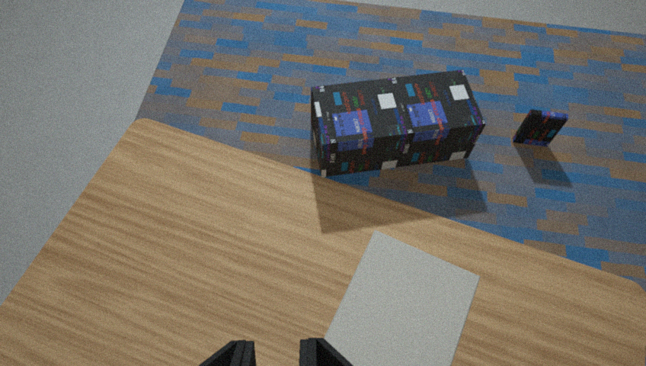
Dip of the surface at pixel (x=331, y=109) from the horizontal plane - 0°
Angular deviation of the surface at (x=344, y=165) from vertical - 0°
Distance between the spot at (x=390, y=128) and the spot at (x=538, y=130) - 7.8 inches
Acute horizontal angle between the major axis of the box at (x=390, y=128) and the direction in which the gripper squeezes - 8°
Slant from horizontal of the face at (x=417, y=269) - 0°
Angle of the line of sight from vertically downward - 30°
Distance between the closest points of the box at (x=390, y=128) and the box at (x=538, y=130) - 2.6 inches
